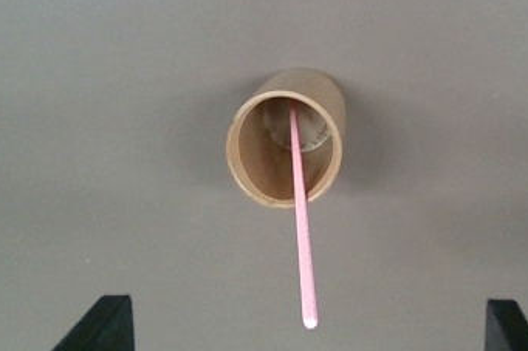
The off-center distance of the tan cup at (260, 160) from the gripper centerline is 5.9 centimeters left.
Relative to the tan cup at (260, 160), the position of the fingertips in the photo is lower.
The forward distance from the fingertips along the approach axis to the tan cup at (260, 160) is 29.7 centimeters.
